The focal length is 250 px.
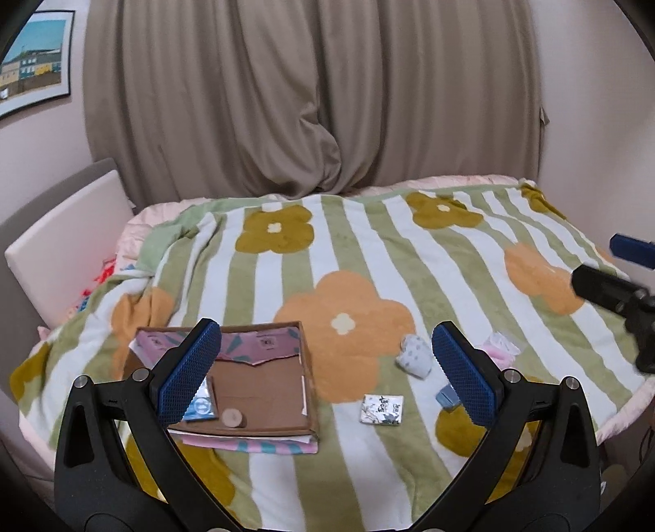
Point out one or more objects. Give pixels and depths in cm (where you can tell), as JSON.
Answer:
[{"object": "round wooden disc", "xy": [232, 418], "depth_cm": 29.9}, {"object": "small blue-and-white packet", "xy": [200, 405], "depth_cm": 30.6}, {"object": "pale padded headboard", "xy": [65, 237]}]

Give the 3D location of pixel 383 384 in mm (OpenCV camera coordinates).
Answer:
(90, 219, 360)

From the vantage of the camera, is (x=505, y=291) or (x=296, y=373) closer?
(x=296, y=373)

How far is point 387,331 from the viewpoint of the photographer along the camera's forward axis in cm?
44.3

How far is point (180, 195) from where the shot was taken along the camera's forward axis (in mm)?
1001

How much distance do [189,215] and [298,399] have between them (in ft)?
2.533

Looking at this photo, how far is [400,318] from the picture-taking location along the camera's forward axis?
1.516ft

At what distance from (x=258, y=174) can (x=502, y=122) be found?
1194mm

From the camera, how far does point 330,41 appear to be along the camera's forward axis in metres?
0.675

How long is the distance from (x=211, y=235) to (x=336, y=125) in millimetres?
602

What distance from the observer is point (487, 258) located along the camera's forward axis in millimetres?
522

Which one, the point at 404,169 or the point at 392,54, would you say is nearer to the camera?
the point at 392,54

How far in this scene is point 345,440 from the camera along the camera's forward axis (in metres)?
0.285

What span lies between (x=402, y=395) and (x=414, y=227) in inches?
19.64

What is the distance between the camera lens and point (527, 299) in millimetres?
432

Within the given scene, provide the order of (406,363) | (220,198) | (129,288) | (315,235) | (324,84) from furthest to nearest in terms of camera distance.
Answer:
(220,198)
(324,84)
(315,235)
(129,288)
(406,363)

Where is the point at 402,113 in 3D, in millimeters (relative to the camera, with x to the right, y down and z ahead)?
(307, -568, 906)

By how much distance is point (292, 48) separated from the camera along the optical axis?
0.672m
